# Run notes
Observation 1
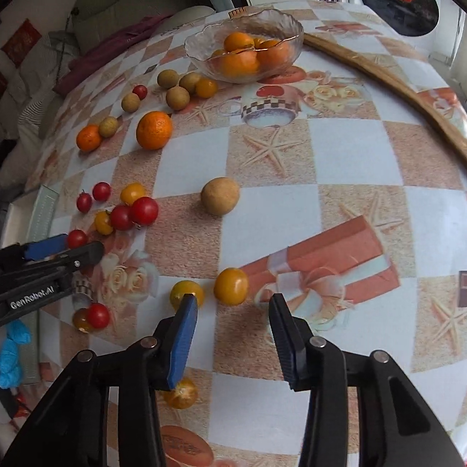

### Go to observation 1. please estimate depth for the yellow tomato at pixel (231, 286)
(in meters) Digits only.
0.124

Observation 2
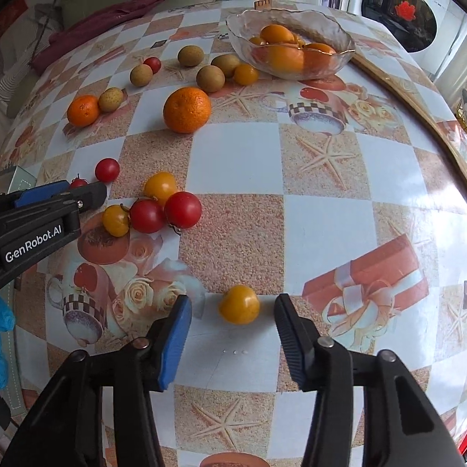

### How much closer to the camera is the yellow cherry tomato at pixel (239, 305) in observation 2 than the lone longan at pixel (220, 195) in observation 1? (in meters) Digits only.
0.023

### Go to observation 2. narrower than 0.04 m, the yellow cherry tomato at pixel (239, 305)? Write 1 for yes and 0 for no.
1

